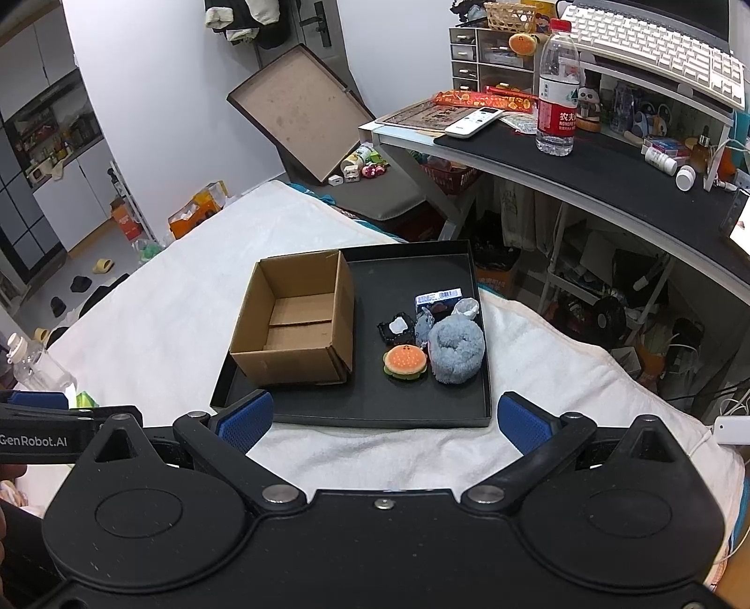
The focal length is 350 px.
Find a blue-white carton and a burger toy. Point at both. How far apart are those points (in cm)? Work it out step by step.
Blue-white carton: at (438, 296), depth ~ 51.3 cm
Burger toy: at (404, 361), depth ~ 47.3 cm
Gap across the image ~ 10.4 cm
Depth gap = 51.3 - 47.3 = 4.0 cm
Distance = sqrt(gap across the image**2 + depth gap**2) = sqrt(10.4**2 + 4.0**2) = 11.1 cm
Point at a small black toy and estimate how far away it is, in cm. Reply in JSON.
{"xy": [397, 327], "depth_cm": 52.7}
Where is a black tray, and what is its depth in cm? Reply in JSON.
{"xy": [375, 415], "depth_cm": 45.7}
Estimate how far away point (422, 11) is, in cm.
73.5
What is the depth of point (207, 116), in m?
1.41
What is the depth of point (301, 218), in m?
0.81
